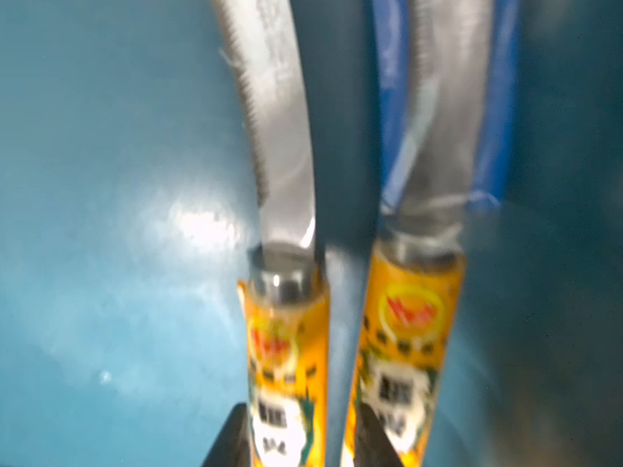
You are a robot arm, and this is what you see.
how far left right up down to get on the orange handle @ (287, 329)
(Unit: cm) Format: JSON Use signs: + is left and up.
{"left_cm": 0.3, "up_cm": 2.7}
